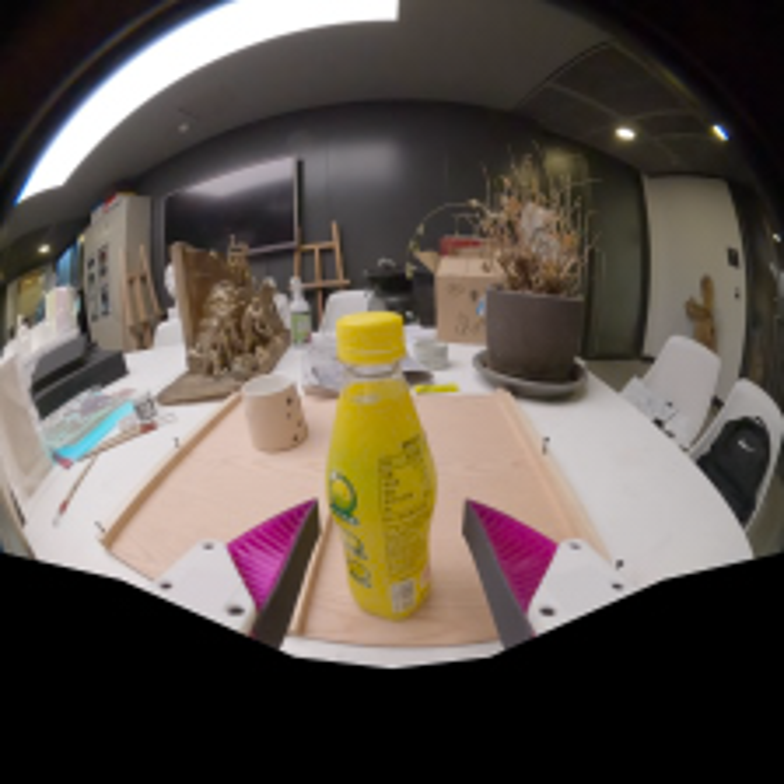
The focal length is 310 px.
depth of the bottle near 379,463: 0.141 meters
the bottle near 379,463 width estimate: 0.052 meters
